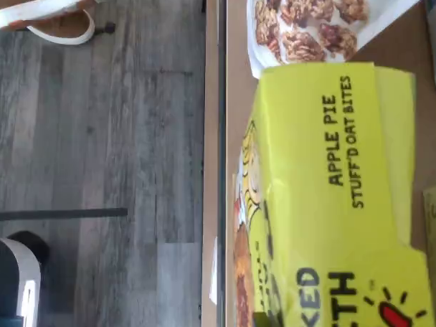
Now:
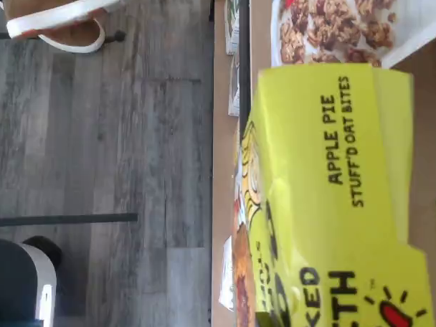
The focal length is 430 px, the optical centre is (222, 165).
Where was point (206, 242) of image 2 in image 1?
[197, 237]
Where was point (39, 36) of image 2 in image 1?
[28, 27]
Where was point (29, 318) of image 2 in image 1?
[8, 315]
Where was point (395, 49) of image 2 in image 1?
[371, 23]
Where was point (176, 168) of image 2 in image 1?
[167, 162]
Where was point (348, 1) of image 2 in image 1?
out of view
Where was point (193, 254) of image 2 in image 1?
[185, 250]
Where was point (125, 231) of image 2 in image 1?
[114, 226]
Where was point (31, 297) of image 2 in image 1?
[12, 293]
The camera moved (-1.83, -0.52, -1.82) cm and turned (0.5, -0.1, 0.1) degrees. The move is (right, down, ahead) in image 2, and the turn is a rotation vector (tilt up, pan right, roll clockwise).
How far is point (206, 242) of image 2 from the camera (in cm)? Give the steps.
Same point in image 1: (197, 237)
Lens distortion: small
With the camera's turn undone = (197, 237) rotated by (-0.5, 0.1, -0.1) degrees = (198, 241)
Parallax in x = 198 - 206 = -8 px, too small to triangulate
Depth ≈ 101.2 cm
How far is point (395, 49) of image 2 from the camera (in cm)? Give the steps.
Same point in image 1: (371, 23)
Lens distortion: small
With the camera's turn undone = (371, 23) rotated by (-0.5, 0.1, -0.1) degrees = (371, 27)
Parallax in x = 371 - 395 = -24 px
Pixels from centre = 371 - 222 = 149 px
Depth = (focal length × move right - pixels from centre × move ahead) / parallax = (430 × (-1.83) - 149 × (-1.82)) / (-24) = (-786.9 - (-271.18)) / (-24) = -515.72 / (-24) = 21.5 cm
